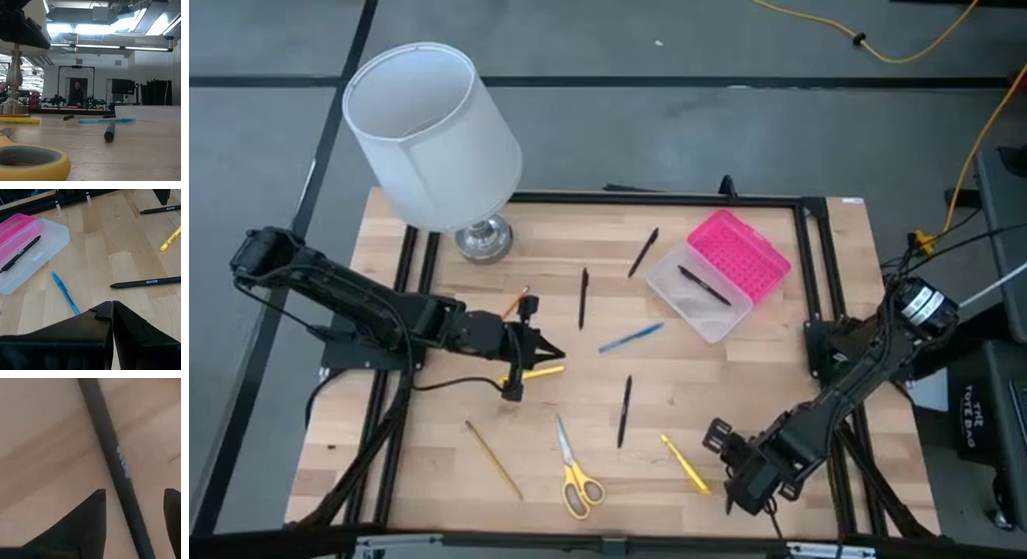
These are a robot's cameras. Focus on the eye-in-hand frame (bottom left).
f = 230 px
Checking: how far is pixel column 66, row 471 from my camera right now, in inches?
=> 4.8 inches
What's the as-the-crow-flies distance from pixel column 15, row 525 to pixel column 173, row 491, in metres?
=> 0.087 metres
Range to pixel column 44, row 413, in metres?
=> 0.117 metres
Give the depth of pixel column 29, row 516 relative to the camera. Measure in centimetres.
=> 12.9 centimetres
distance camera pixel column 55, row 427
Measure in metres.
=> 0.118 metres
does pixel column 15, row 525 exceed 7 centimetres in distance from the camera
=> yes
